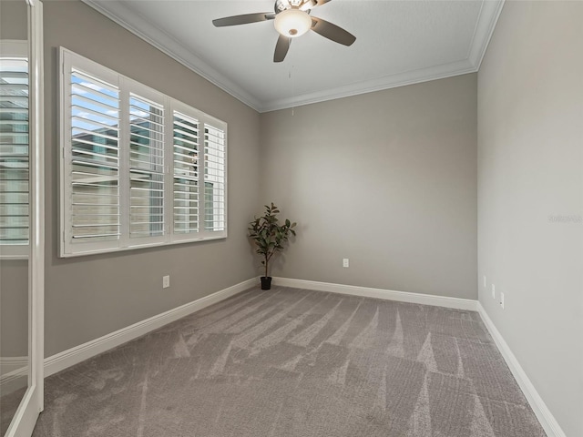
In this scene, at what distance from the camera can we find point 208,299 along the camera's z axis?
3.32m

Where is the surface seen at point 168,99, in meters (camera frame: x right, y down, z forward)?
(-1.26, -1.21, 2.78)

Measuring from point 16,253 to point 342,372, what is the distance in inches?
79.1

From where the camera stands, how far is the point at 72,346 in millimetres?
2023

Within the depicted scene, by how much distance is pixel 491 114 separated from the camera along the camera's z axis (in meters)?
2.55

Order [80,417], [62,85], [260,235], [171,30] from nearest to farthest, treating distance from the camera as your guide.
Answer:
[80,417] < [62,85] < [171,30] < [260,235]

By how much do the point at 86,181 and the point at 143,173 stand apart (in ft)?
1.65

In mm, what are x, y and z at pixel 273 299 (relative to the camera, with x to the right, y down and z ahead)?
(-237, 1075, 3639)

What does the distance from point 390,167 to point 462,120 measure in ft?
3.08

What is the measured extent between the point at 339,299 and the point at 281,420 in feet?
7.42

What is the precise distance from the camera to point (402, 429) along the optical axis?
56.4 inches

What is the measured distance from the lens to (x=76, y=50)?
205 centimetres

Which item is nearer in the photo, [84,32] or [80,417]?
[80,417]

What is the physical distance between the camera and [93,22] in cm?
217

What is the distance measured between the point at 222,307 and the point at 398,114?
3.30 metres

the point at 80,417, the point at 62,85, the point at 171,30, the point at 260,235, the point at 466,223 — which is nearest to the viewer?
the point at 80,417

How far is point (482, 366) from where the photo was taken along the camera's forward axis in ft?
6.63

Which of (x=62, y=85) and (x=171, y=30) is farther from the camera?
(x=171, y=30)

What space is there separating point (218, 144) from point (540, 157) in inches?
123

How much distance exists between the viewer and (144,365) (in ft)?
6.63

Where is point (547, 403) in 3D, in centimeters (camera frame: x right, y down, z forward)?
(134, 97, 143)

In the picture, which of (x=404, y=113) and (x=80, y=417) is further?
(x=404, y=113)

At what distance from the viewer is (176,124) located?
9.52 feet
